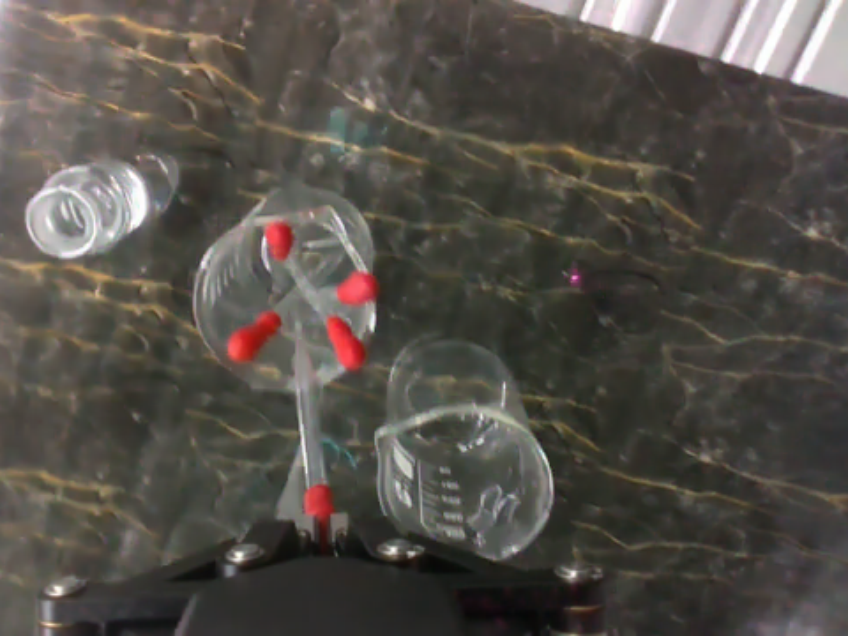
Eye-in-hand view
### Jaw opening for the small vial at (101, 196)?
roughly 1.9 in

